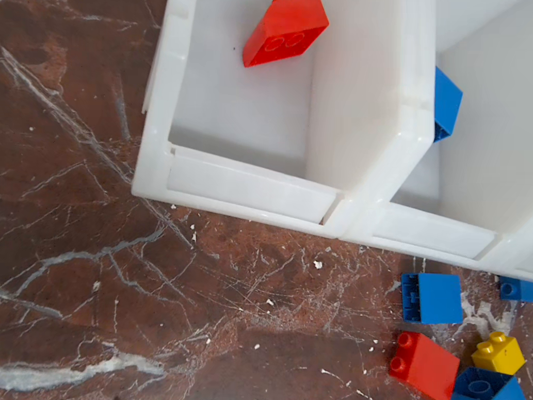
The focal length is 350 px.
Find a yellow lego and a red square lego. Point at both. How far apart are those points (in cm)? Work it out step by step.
Yellow lego: at (496, 356), depth ≈ 25.2 cm
Red square lego: at (423, 365), depth ≈ 22.9 cm
Difference across the image ≈ 6.6 cm
Depth difference = 25.2 − 22.9 = 2.3 cm
Total distance = √(difference across the image² + depth difference²) = √(6.6² + 2.3²) = 7.0 cm
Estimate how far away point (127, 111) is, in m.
0.201
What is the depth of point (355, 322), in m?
0.234
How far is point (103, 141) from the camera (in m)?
0.195
